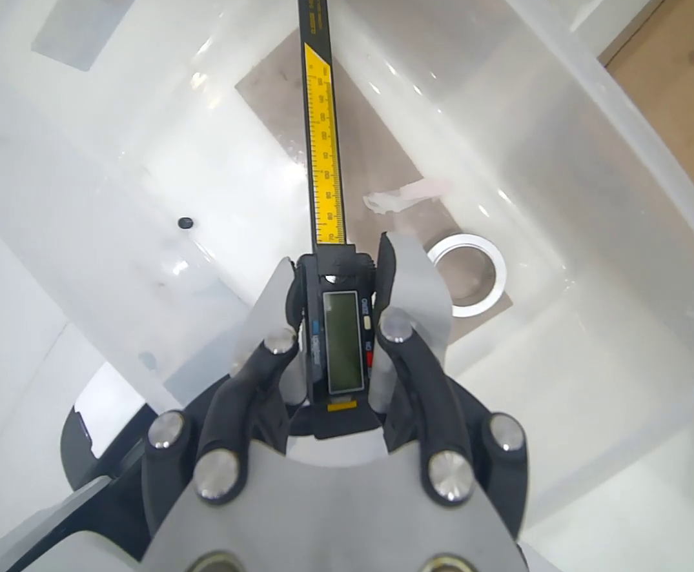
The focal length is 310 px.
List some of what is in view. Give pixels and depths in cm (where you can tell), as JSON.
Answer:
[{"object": "clear plastic bin", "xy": [605, 151]}, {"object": "digital caliper", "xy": [323, 133], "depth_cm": 12.6}]

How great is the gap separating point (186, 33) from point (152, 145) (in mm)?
74

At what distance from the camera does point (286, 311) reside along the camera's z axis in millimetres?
99

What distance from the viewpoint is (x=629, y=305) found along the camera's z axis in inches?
7.45

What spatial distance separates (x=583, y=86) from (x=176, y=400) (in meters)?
0.288

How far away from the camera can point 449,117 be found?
174mm

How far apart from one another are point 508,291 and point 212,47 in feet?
0.789

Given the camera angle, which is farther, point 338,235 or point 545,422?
point 545,422

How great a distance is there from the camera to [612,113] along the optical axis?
0.283ft

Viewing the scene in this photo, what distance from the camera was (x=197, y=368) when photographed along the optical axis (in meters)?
0.226

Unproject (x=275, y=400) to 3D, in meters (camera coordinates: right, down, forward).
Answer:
(-0.019, 0.030, 0.083)

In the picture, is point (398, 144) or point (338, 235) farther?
point (398, 144)

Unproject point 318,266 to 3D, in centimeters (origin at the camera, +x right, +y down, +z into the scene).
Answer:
(-1.0, -0.8, 11.6)

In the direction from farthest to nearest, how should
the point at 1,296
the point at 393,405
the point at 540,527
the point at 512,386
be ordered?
the point at 1,296
the point at 540,527
the point at 512,386
the point at 393,405

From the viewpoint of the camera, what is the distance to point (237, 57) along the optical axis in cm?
17.6

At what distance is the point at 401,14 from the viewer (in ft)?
0.499

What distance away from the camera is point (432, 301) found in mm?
92

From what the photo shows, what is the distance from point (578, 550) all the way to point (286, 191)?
0.344 meters
